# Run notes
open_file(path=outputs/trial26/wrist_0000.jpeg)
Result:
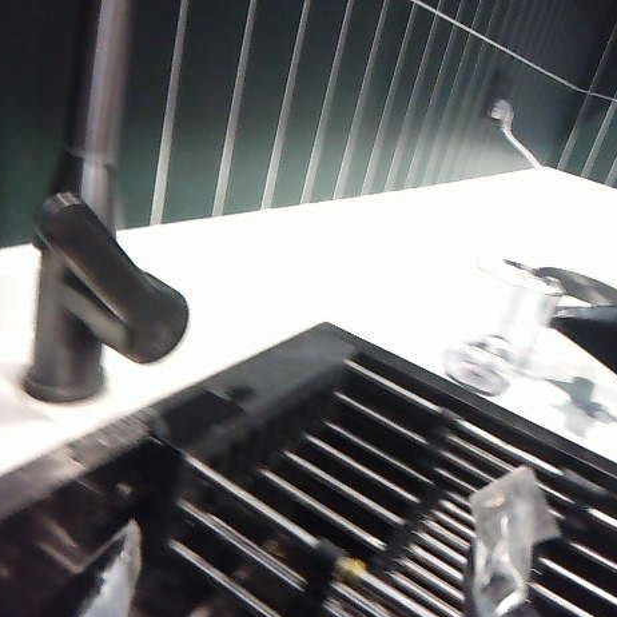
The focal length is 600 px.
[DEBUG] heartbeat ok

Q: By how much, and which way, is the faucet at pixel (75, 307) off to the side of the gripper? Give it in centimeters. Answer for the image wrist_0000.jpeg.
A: 13.7cm to the left
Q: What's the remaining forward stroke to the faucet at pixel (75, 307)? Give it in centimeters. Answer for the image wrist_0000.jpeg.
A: 21.4cm
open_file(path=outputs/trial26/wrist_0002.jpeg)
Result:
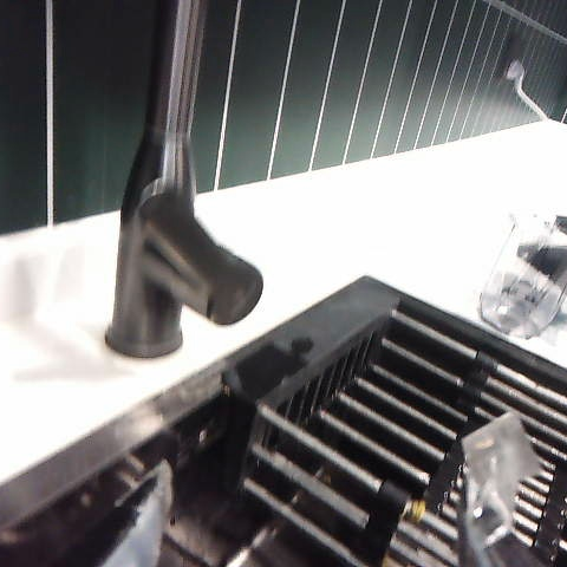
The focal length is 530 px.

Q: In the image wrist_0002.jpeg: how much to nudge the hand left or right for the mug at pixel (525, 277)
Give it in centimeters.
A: 16.0cm to the right
